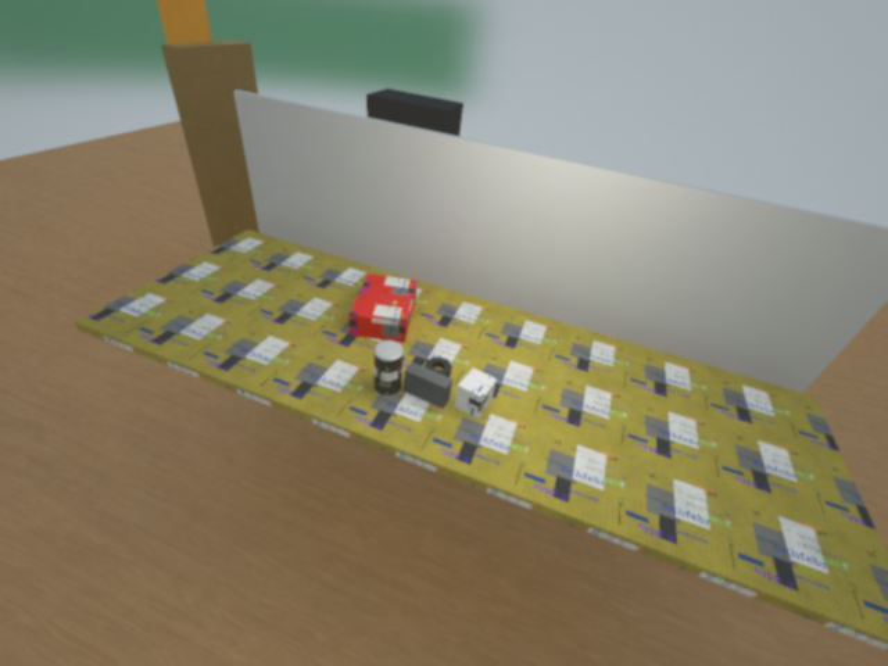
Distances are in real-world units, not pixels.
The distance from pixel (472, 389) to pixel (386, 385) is 19.8 centimeters.
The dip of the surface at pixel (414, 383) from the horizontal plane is 89 deg.
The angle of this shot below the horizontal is 39 deg.
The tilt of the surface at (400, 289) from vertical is 90 deg.
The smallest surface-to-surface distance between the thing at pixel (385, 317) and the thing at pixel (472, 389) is 22.8 centimeters.
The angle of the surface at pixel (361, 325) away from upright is 0 deg.
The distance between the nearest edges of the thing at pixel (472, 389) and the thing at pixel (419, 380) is 1.9 centimeters.
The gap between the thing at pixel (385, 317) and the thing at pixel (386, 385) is 13.6 centimeters.
